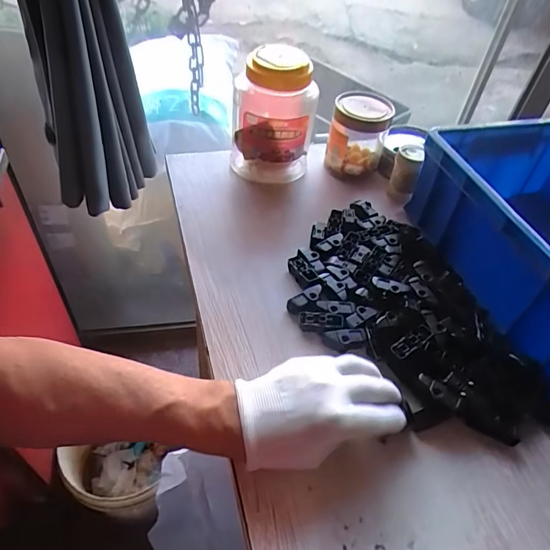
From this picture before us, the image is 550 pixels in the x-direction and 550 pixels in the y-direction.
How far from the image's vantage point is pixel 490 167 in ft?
2.04

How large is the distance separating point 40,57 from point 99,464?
859 mm

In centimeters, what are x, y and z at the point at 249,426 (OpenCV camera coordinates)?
(-2.0, 12.1, 34.4)

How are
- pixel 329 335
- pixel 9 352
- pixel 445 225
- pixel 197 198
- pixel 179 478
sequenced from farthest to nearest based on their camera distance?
pixel 179 478 → pixel 197 198 → pixel 445 225 → pixel 329 335 → pixel 9 352

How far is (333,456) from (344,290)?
191mm

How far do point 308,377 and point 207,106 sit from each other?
100.3 cm

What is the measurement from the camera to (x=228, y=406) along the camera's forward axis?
355mm

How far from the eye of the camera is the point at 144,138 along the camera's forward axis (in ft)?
2.34

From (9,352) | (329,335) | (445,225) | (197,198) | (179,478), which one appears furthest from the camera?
(179,478)

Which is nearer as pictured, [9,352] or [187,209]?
[9,352]

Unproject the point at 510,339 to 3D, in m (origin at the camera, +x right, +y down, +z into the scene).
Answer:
(0.252, 0.069, 0.462)

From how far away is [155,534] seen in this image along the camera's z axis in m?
0.84

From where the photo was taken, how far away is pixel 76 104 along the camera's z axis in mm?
543

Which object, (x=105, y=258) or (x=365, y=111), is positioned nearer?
(x=365, y=111)

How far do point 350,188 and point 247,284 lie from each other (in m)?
0.26

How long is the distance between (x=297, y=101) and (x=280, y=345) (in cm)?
32.5

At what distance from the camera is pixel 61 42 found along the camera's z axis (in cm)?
49.2

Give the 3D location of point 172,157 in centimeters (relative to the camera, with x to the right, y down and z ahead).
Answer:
(-15.4, -17.7, 64.8)

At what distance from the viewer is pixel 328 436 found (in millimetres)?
338

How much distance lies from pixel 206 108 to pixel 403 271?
0.85m

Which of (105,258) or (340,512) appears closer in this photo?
(340,512)

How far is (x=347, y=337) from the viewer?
1.488 ft

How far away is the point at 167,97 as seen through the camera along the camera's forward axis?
1253mm
